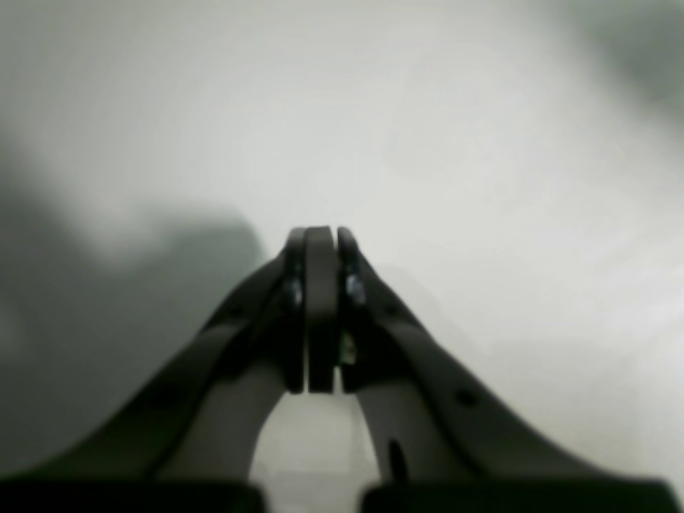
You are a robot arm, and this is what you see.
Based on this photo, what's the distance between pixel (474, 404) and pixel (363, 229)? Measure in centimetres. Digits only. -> 9.4
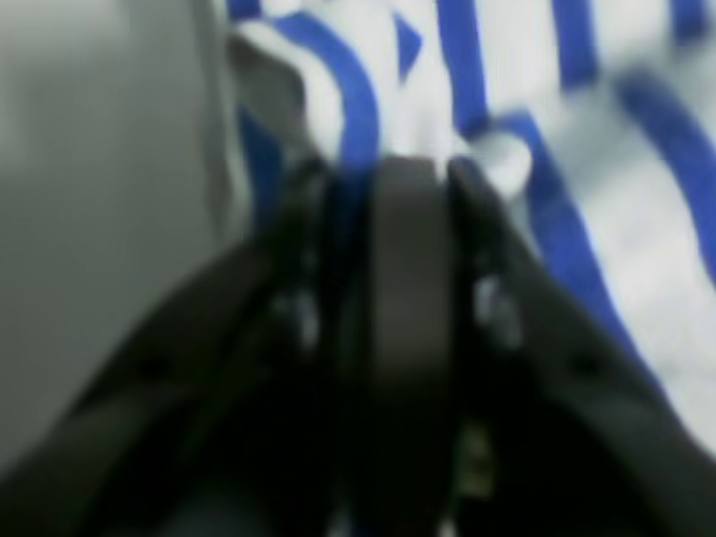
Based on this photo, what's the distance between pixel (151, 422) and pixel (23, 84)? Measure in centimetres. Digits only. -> 11.6
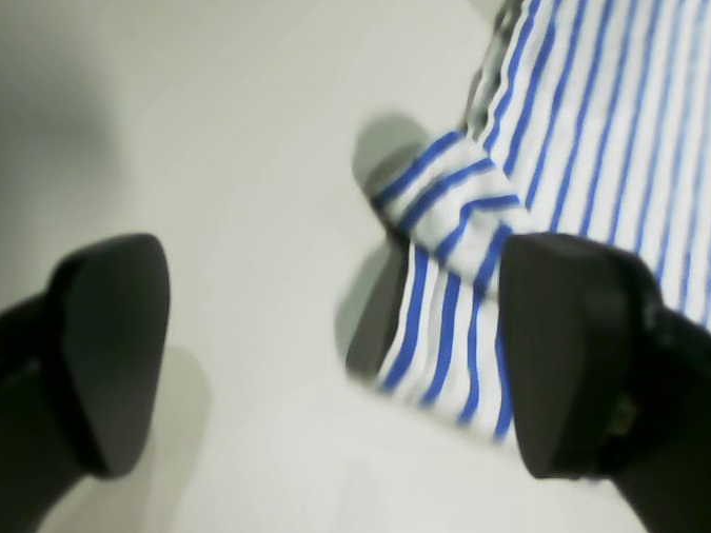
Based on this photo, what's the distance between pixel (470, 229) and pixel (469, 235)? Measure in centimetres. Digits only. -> 0.3
